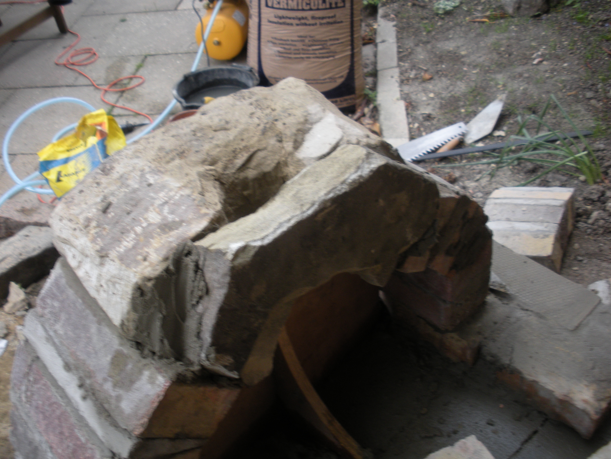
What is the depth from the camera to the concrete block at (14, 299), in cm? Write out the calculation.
Edges: (13, 281), (13, 313)
Physical span parallel to the image plane ≈ 8.3 cm
Apparent span = 313 - 281 = 32 px
Focal length ≈ 630 px
Distance from the camera = focal length · physical span / apparent span = 630 · 8.3 / 32 = 163.4 cm
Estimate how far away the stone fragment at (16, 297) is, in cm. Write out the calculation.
Edges: (13, 281), (13, 313)
Physical span parallel to the image plane ≈ 8.3 cm
Apparent span = 313 - 281 = 32 px
Distance from the camera = focal length · physical span / apparent span = 630 · 8.3 / 32 = 163.4 cm
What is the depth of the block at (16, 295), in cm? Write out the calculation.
Edges: (12, 281), (12, 313)
Physical span parallel to the image plane ≈ 8.4 cm
Apparent span = 313 - 281 = 32 px
Distance from the camera = focal length · physical span / apparent span = 630 · 8.4 / 32 = 165.4 cm
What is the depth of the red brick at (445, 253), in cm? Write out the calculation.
Edges: (475, 202), (418, 317)
Physical span parallel to the image plane ≈ 23.3 cm
Apparent span = √((475 - 418)² + (317 - 202)²) = 128 px
Distance from the camera = focal length · physical span / apparent span = 630 · 23.3 / 128 = 114.7 cm
